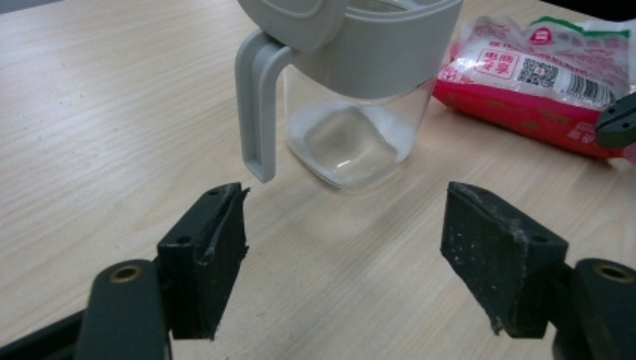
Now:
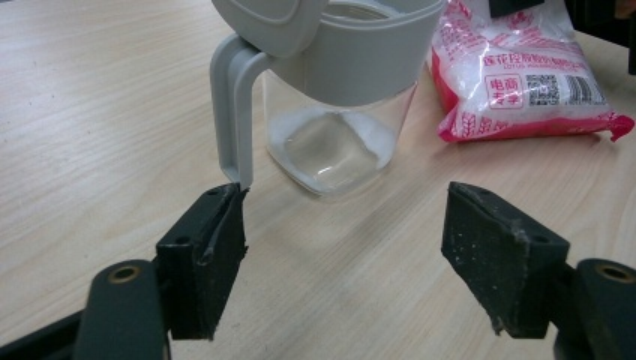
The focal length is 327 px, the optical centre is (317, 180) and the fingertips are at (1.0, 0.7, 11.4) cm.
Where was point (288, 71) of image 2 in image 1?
[311, 65]
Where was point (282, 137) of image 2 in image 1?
[302, 131]
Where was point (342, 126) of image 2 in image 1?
[362, 120]
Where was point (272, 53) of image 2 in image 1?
[296, 47]
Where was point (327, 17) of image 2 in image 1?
[351, 10]
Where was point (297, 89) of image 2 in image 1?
[319, 83]
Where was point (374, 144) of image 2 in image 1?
[393, 138]
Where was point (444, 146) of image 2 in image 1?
[463, 140]
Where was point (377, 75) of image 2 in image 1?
[398, 68]
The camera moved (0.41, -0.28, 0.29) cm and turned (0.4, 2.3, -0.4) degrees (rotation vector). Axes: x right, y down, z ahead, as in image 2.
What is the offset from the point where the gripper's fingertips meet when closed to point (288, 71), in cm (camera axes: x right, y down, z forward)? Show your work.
Same point in image 1: (311, 65)
Lens distortion: small, but the point shifts too little to triangulate reliably
Estimated depth ≈ 14.4 cm
Right of the camera = (x - centre x) × depth / focal length = (288 - 317) × 14.4 / 327 = -1.3 cm
Down from the camera = (y - centre y) × depth / focal length = (71 - 180) × 14.4 / 327 = -4.8 cm
Offset = (right, down, depth) - fingertips = (-1.3, -4.8, 14.4) - (1.0, 0.7, 11.4) = (-2.3, -5.5, 3.0) cm
Would closing now pinch that exact spot? no
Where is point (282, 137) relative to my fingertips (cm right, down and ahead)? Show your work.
Same point in image 1: (302, 131)
Lens distortion: small
Corrected for the turn = (302, 131) rotated by (-0.4, -2.3, 0.4) degrees = (289, 133)
Parallax in x = 289 - 282 = 7 px, too small to triangulate
Estimated depth ≈ 21.9 cm
Right of the camera = (x - centre x) × depth / focal length = (282 - 317) × 21.9 / 327 = -2.3 cm
Down from the camera = (y - centre y) × depth / focal length = (137 - 180) × 21.9 / 327 = -2.9 cm
Offset = (right, down, depth) - fingertips = (-2.3, -2.9, 21.9) - (1.0, 0.7, 11.4) = (-3.3, -3.6, 10.5) cm
Would closing now pinch that exact spot? no
